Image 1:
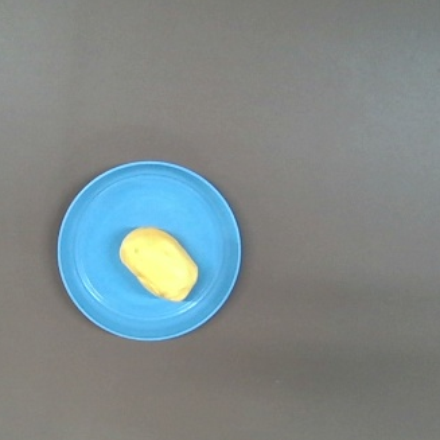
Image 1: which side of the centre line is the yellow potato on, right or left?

left

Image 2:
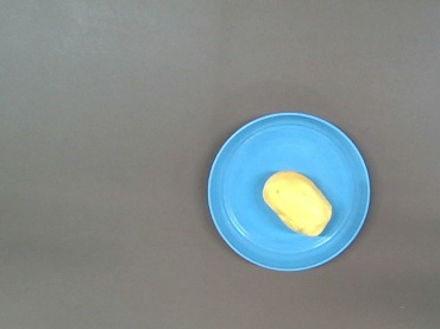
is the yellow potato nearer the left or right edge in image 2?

right

